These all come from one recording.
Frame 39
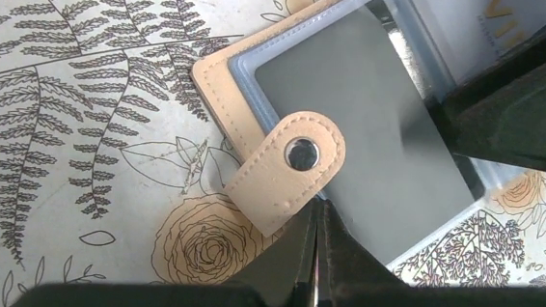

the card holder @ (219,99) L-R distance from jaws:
3.4 cm left
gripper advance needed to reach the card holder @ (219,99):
2.4 cm
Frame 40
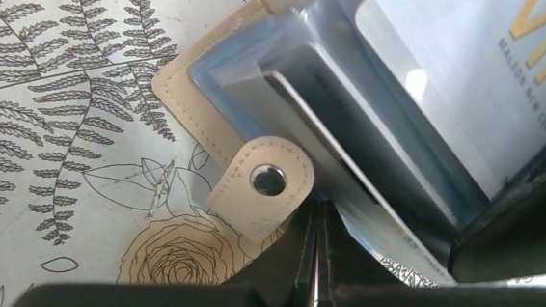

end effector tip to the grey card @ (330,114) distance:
6.6 cm
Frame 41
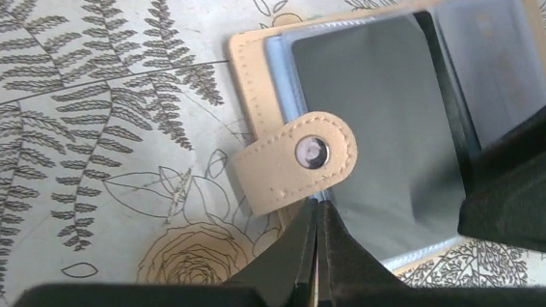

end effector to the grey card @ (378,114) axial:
3.5 cm
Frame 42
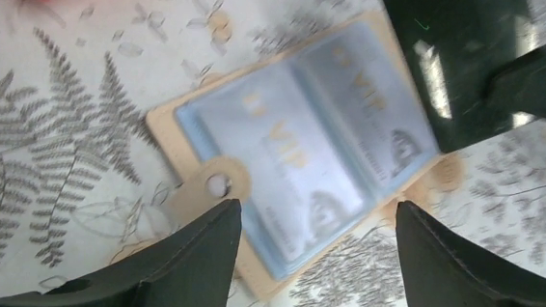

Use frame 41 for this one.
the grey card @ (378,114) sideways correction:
2.3 cm right
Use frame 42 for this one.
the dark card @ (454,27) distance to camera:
17.0 cm
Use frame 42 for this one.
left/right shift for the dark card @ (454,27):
5.5 cm right
